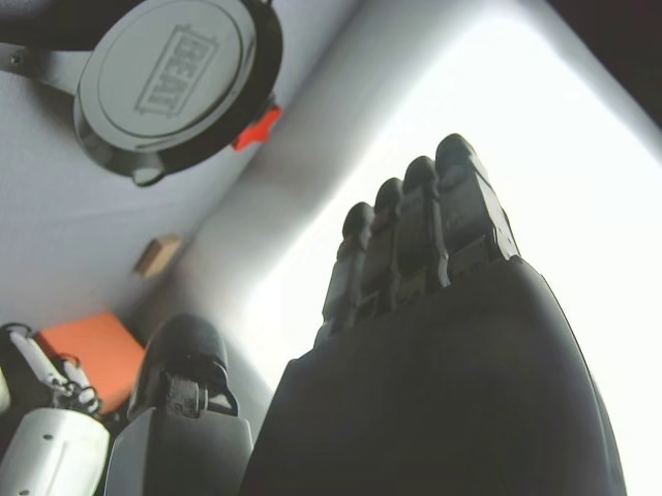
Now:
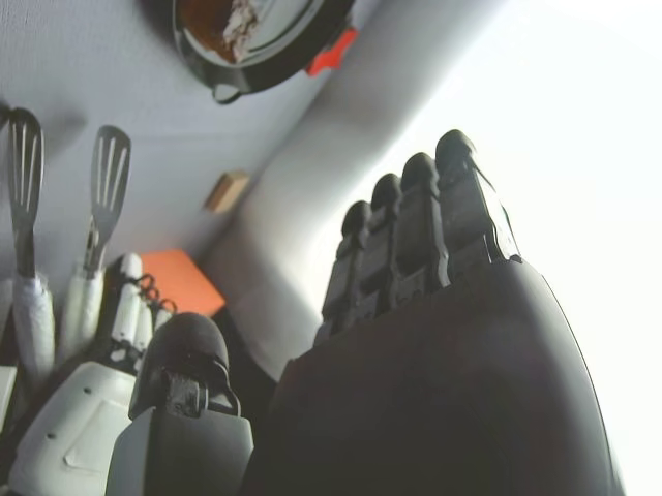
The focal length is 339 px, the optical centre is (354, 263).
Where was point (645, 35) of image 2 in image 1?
[539, 118]
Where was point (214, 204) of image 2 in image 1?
[144, 267]
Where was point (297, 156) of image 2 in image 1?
[232, 217]
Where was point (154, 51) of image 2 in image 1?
[60, 146]
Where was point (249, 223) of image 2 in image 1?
[185, 281]
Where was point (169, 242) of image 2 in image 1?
[94, 308]
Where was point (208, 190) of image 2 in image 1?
[135, 256]
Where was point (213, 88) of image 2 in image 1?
[131, 174]
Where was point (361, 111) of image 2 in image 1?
[293, 177]
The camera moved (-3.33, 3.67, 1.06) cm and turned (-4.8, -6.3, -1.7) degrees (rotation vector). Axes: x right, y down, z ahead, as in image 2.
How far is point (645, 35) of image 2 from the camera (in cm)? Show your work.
In image 1: (539, 118)
Lens distortion: too large to triangulate
Depth: about 29.0 cm
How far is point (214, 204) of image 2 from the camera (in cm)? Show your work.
In image 1: (144, 267)
Lens distortion: small
With the camera's turn undone = (144, 267) rotated by (4.8, 6.3, 1.7) degrees = (192, 234)
Disparity in y = 234 - 204 = 30 px
Pixels from centre = 234 - 263 = -29 px
Depth = (focal length * move down - pixels from centre * move ahead) / disparity = (339 * 3.67 - (-29) * 1.06) / 30 = (1244.13 - (-30.74)) / 30 = 1274.87 / 30 = 42.5 cm
